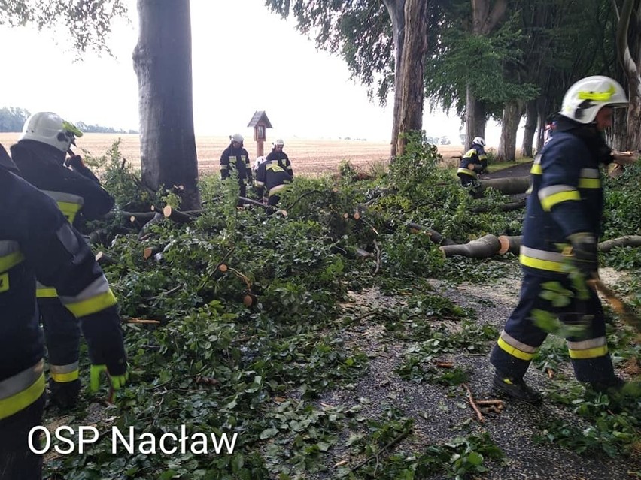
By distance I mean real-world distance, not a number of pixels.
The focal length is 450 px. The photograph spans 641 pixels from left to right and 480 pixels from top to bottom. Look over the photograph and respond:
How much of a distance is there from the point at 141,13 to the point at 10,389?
22.5 feet

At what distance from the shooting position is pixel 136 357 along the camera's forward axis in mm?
3498

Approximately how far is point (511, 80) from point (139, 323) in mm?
21206

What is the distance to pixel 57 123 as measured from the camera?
10.4 ft

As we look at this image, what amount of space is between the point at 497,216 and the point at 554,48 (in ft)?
53.9

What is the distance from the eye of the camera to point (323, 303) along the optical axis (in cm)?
471

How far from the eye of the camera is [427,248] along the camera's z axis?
6.78 meters

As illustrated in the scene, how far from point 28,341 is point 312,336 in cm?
278

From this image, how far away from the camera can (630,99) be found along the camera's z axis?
605 inches

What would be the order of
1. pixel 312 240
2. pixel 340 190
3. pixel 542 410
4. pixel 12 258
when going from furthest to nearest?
pixel 340 190 → pixel 312 240 → pixel 542 410 → pixel 12 258

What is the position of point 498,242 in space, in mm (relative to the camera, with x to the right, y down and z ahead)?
(2810, 36, 7145)

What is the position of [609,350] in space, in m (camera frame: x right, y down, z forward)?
(2.29, 0.88, 3.58)

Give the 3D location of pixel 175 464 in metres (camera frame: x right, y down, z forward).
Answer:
(-0.77, 1.20, 2.41)

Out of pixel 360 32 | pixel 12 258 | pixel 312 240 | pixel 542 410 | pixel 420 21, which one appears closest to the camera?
pixel 12 258

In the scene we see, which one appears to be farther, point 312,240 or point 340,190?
point 340,190

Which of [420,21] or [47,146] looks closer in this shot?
[47,146]

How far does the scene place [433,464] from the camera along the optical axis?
2.41 metres

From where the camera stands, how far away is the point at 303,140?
214ft

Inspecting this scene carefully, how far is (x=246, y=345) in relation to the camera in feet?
12.5

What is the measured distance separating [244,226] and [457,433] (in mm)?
3853

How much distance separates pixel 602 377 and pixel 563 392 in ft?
1.29

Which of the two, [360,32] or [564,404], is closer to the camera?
[564,404]

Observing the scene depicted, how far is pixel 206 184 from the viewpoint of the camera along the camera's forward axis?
25.3 ft
